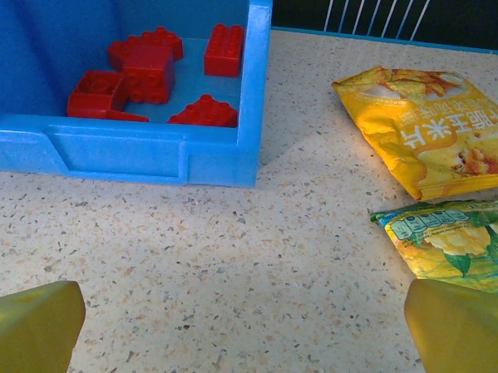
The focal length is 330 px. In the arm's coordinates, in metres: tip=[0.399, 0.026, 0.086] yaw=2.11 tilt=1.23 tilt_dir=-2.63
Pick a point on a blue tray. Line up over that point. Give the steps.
Blue tray: at (44, 28)
Where the gripper would land: (232, 368)
Gap right in the image ≈ -0.126 m
Gap up in the image ≈ 0.172 m
Image right, in the arm's axes = (cos(yaw), sin(yaw)) = (cos(2.11), sin(2.11)) = (-0.513, 0.858)
Image up, in the arm's axes = (-sin(yaw), cos(yaw)) = (-0.858, -0.513)
Move = gap right × image right + gap up × image up = -0.126 × (-0.513, 0.858) + 0.172 × (-0.858, -0.513) = (-0.083, -0.196) m
Target = tip + move = (0.399, 0.026) + (-0.083, -0.196) = (0.316, -0.170) m
Length of the move = √((-0.083)² + (-0.196)²) = 0.213 m
Lined up to begin with (within 0.02 m)? 0.213 ≥ 0.02, so no
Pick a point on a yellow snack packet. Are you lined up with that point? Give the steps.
Yellow snack packet: at (432, 127)
Where the gripper would land: (232, 368)
Gap right in the image ≈ 0.144 m
Gap up in the image ≈ 0.151 m
Image right, in the arm's axes = (cos(yaw), sin(yaw)) = (cos(2.11), sin(2.11)) = (-0.513, 0.858)
Image up, in the arm's axes = (-sin(yaw), cos(yaw)) = (-0.858, -0.513)
Move = gap right × image right + gap up × image up = 0.144 × (-0.513, 0.858) + 0.151 × (-0.858, -0.513) = (-0.203, 0.046) m
Target = tip + move = (0.399, 0.026) + (-0.203, 0.046) = (0.196, 0.072) m
Length of the move = √((-0.203)² + 0.046²) = 0.208 m
Lined up (within 0.02 m)? 0.208 ≥ 0.02, so no
